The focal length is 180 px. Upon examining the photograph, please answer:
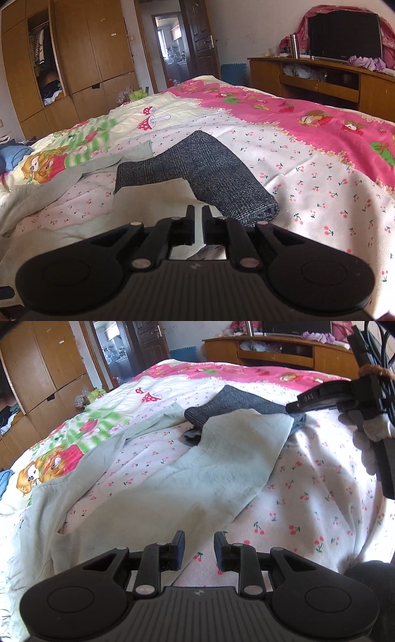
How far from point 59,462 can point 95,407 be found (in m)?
0.467

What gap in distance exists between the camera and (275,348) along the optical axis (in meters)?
0.962

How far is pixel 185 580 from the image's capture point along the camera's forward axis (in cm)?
18.0

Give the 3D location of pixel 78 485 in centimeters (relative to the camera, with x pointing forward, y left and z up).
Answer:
(32.2, 24.9, 1.4)

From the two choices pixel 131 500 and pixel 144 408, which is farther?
pixel 144 408

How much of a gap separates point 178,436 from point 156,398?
11.99 inches

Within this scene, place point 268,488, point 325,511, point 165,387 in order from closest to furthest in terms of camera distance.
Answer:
1. point 325,511
2. point 268,488
3. point 165,387

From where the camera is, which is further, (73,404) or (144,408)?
(73,404)

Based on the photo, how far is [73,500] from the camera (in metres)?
0.293

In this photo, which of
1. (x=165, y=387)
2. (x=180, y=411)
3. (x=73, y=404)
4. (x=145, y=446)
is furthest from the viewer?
(x=73, y=404)

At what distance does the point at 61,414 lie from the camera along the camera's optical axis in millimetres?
1478

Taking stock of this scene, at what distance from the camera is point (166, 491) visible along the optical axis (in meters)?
0.281

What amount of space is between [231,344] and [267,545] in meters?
1.590

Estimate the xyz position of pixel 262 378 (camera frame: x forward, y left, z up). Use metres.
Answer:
(0.569, -0.248, 0.435)

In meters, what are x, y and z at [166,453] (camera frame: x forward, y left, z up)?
(0.359, 0.062, 0.077)

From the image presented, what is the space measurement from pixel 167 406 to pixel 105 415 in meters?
0.284

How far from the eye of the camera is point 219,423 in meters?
0.311

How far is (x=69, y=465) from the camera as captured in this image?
44.6cm

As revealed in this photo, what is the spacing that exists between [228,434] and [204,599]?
11.23 inches

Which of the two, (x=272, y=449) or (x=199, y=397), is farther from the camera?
(x=199, y=397)

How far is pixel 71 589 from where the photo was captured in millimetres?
49

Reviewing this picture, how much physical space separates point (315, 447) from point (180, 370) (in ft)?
3.100

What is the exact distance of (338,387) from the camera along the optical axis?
11.4 cm
